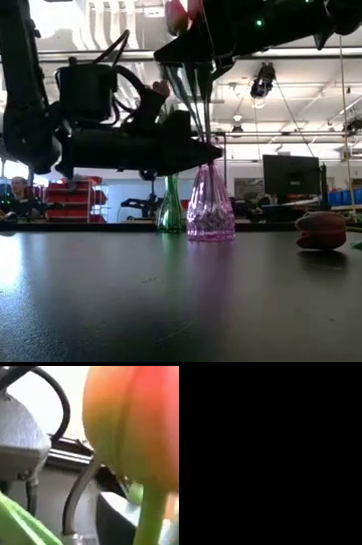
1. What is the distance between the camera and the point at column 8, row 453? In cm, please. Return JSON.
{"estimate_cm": 16.7}
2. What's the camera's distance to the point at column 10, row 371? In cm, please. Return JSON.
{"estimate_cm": 18.3}
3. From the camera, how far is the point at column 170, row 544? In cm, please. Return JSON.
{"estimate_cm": 7.7}
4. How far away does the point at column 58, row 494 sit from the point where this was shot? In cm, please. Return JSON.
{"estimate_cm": 53.6}
